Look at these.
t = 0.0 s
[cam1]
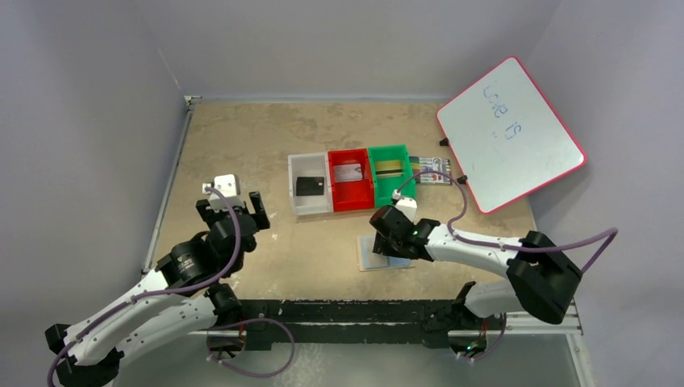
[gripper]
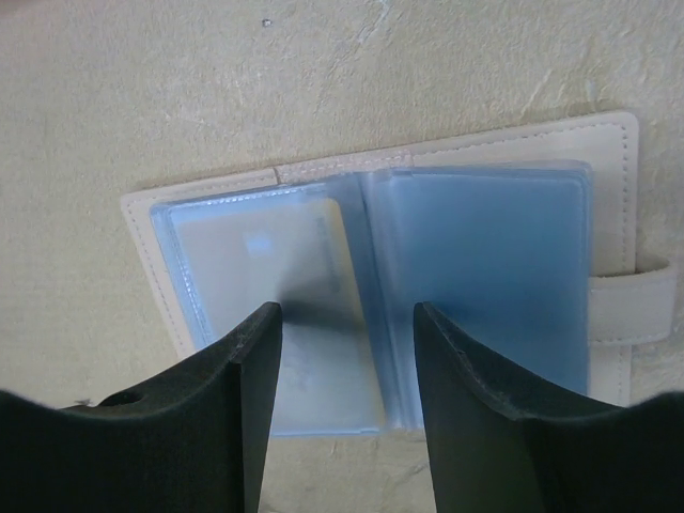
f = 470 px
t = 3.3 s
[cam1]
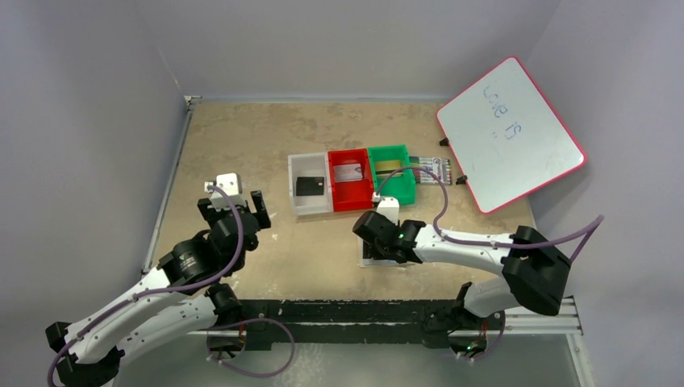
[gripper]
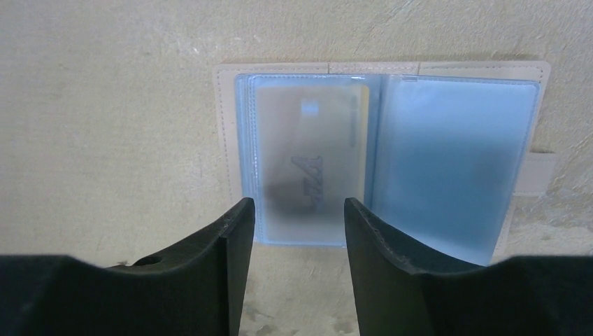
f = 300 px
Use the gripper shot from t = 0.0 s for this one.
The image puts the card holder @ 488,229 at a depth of 0.133 m.
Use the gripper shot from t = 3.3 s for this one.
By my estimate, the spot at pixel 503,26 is 0.136 m from the camera.
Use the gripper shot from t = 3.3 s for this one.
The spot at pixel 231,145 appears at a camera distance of 0.170 m.
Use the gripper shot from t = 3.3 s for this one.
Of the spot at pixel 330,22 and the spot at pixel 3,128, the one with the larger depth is the spot at pixel 3,128.
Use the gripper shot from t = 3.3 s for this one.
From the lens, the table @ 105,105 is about 0.169 m away.
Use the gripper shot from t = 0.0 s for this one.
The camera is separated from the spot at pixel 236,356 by 0.097 m.
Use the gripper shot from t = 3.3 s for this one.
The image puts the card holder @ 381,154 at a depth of 0.158 m.
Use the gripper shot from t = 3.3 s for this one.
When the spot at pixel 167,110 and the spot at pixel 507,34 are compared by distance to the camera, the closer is the spot at pixel 507,34.
